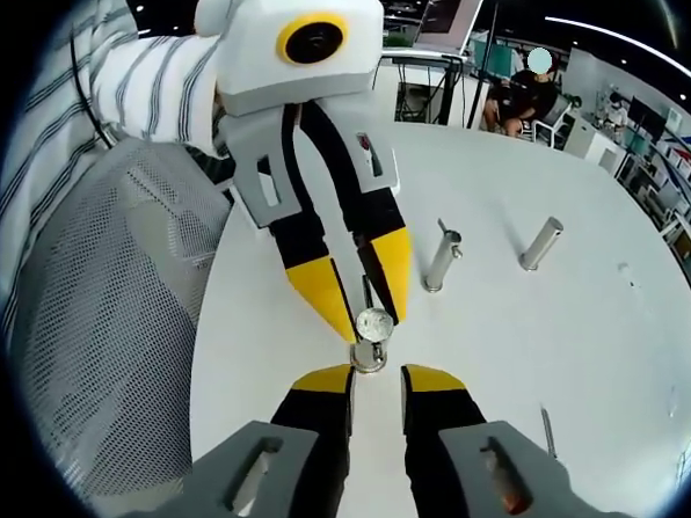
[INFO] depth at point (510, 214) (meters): 0.274
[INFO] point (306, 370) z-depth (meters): 0.165
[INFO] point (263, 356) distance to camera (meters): 0.172
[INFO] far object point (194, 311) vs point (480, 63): point (480, 63)
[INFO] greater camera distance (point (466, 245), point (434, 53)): point (434, 53)
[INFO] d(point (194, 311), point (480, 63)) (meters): 2.090
